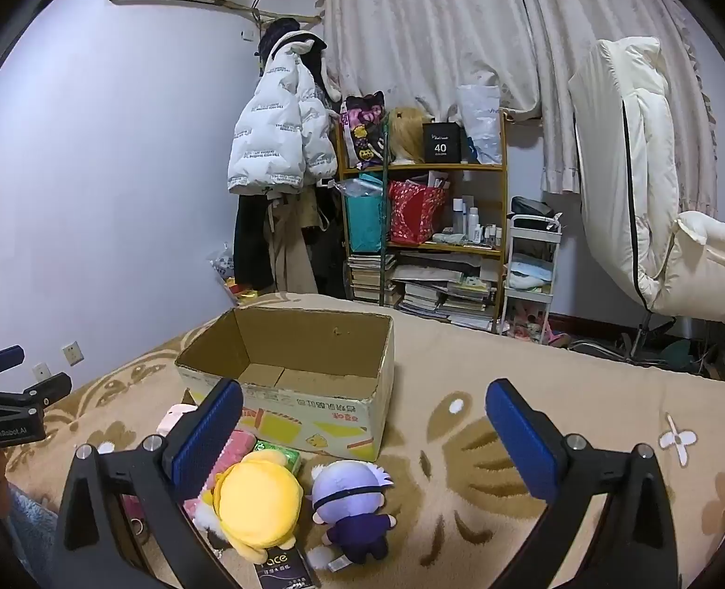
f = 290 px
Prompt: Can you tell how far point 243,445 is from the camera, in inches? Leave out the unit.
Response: 11.1

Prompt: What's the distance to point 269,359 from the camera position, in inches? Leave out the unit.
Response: 17.0

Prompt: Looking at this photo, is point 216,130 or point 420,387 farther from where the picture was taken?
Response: point 216,130

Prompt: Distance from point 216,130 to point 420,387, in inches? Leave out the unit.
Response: 57.1

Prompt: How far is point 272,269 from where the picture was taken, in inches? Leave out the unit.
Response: 50.9

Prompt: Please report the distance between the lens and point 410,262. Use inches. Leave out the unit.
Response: 48.6

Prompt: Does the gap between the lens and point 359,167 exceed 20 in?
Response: Yes

